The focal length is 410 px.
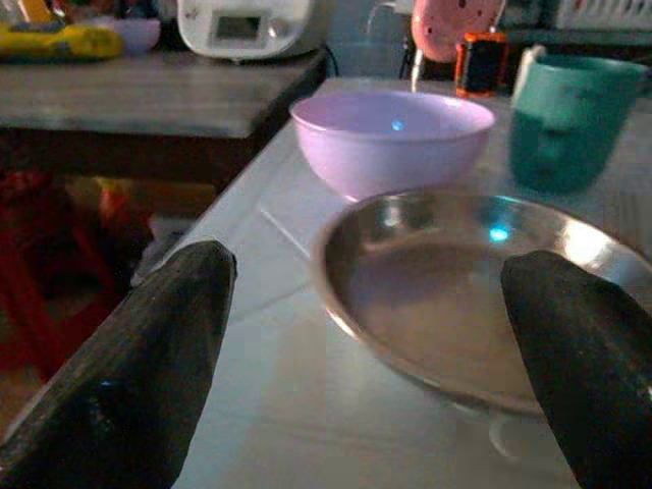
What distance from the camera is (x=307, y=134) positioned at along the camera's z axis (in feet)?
0.948

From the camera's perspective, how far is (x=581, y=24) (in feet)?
2.196

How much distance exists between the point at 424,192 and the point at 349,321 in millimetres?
122

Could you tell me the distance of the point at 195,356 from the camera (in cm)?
7.5

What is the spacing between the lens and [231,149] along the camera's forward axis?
0.538 metres

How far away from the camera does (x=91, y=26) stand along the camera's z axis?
849 millimetres

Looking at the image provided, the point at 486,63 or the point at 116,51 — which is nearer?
the point at 486,63

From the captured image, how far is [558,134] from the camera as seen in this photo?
1.001ft

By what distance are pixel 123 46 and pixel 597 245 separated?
103.4cm

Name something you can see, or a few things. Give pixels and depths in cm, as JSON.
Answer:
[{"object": "metal plate", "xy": [479, 289], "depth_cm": 22.3}]

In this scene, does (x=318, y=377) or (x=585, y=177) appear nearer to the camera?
(x=318, y=377)

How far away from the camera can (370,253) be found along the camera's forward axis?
24.3 cm

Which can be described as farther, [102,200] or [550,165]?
[102,200]

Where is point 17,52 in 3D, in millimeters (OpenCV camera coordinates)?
(-630, -383, 844)

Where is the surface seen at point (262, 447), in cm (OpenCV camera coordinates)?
(-2.4, 7.6, 15.1)

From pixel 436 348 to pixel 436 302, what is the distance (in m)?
0.032

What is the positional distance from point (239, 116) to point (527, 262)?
1.607ft

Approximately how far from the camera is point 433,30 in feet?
2.165
